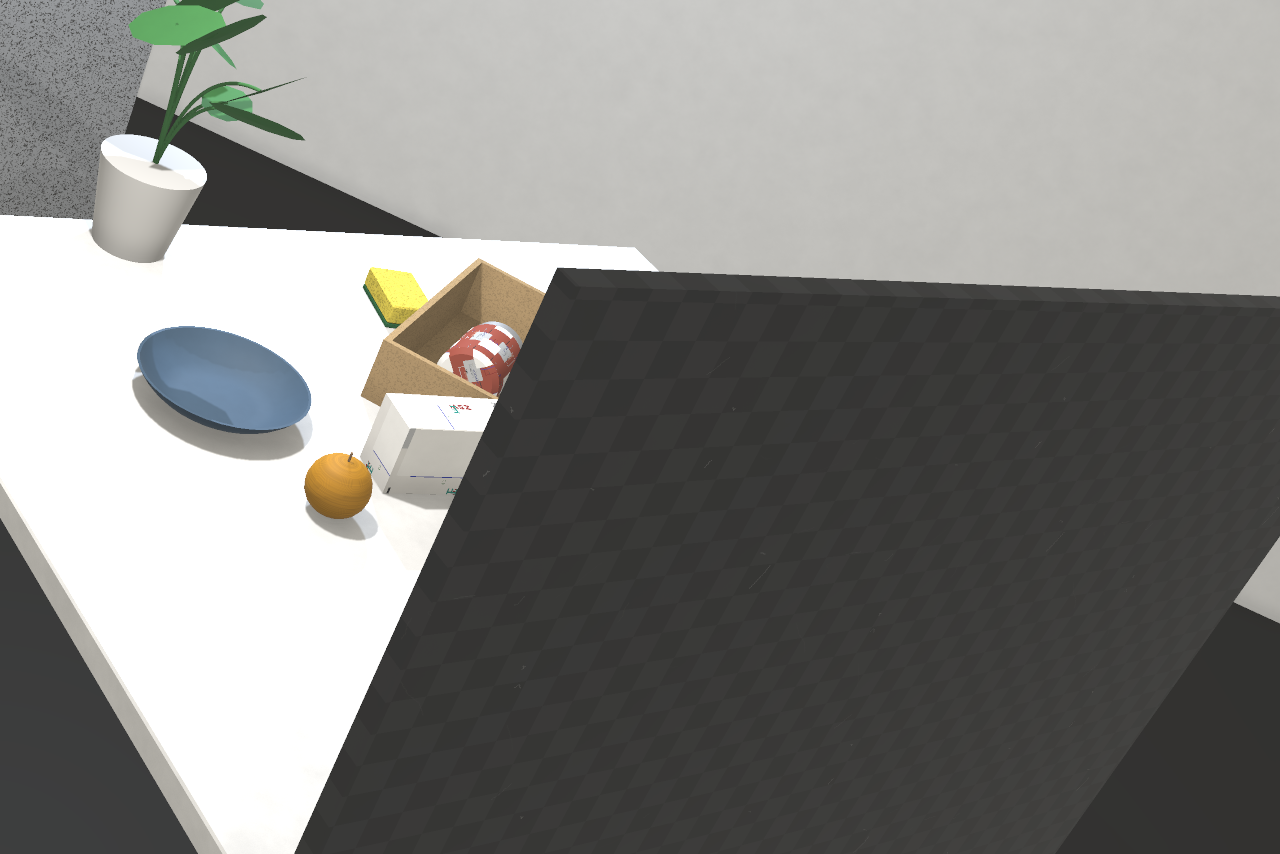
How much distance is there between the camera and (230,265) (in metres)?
2.183

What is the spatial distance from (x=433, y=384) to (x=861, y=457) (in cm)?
73.3

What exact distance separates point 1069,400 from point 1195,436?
0.811 ft

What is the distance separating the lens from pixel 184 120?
2.045 metres

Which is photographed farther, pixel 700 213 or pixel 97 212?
pixel 700 213

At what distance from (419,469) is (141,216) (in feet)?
1.443

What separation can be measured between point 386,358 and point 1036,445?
76.7 cm

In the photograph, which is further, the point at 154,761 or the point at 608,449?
the point at 154,761

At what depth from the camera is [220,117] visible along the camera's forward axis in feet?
6.664

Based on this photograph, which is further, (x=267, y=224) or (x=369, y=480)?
(x=267, y=224)

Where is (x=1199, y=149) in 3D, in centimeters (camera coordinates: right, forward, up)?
(124.5, 421.3, 61.7)

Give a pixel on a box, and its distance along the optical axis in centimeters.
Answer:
(424, 442), 190.3 centimeters

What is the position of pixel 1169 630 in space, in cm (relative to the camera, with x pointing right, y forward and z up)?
(56.0, 200.3, -21.5)

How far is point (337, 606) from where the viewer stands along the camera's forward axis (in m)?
1.733

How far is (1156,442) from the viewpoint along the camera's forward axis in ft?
5.561

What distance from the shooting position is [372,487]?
192.0 centimetres

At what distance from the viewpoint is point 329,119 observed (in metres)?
4.469

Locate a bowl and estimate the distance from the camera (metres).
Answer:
[223,380], 1.964 metres

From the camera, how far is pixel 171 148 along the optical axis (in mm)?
2126
